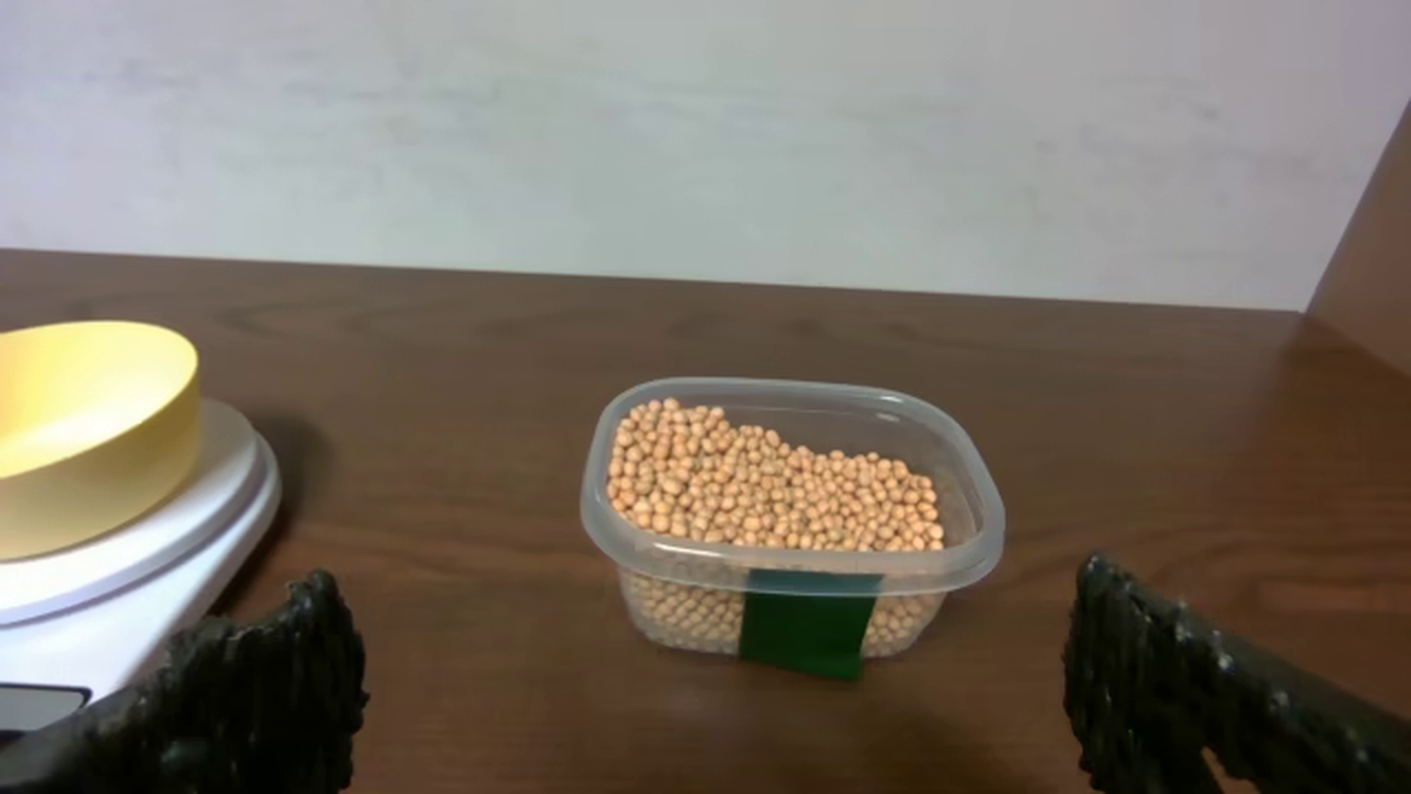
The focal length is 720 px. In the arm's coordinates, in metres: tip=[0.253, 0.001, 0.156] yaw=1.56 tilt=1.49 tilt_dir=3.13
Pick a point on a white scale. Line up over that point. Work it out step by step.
White scale: at (100, 596)
Spot straight below the gripper: below the image
Error right in the image ≈ -0.221 m
Error up in the image ≈ 0.127 m
Image right, in the arm's axes = (cos(yaw), sin(yaw)) = (cos(1.56), sin(1.56)) = (0.011, 1.000)
Image up, in the arm's axes = (-sin(yaw), cos(yaw)) = (-1.000, 0.011)
Move = error right × image right + error up × image up = -0.221 × (0.011, 1.000) + 0.127 × (-1.000, 0.011) = (-0.129, -0.220) m
Goal = tip + move = (0.253, 0.001) + (-0.129, -0.220) = (0.124, -0.219) m
Length of the move = √((-0.129)² + (-0.220)²) = 0.255 m
Lined up already (within 0.02 m)? 0.255 ≥ 0.02, so no
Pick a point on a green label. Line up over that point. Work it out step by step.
Green label: at (801, 631)
Spot straight below the gripper: below the image
Error right in the image ≈ 0.043 m
Error up in the image ≈ 0.127 m
Image right, in the arm's axes = (cos(yaw), sin(yaw)) = (cos(1.56), sin(1.56)) = (0.011, 1.000)
Image up, in the arm's axes = (-sin(yaw), cos(yaw)) = (-1.000, 0.011)
Move = error right × image right + error up × image up = 0.043 × (0.011, 1.000) + 0.127 × (-1.000, 0.011) = (-0.127, 0.044) m
Goal = tip + move = (0.253, 0.001) + (-0.127, 0.044) = (0.126, 0.045) m
Length of the move = √((-0.127)² + 0.044²) = 0.134 m
Lined up already (within 0.02 m)? 0.134 ≥ 0.02, so no
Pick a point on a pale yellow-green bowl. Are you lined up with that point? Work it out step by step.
Pale yellow-green bowl: at (100, 395)
Spot straight below the gripper: below the image
Error right in the image ≈ -0.272 m
Error up in the image ≈ 0.213 m
Image right, in the arm's axes = (cos(yaw), sin(yaw)) = (cos(1.56), sin(1.56)) = (0.011, 1.000)
Image up, in the arm's axes = (-sin(yaw), cos(yaw)) = (-1.000, 0.011)
Move = error right × image right + error up × image up = -0.272 × (0.011, 1.000) + 0.213 × (-1.000, 0.011) = (-0.216, -0.270) m
Goal = tip + move = (0.253, 0.001) + (-0.216, -0.270) = (0.037, -0.269) m
Length of the move = √((-0.216)² + (-0.270)²) = 0.346 m
Lined up (within 0.02 m)? 0.346 ≥ 0.02, so no
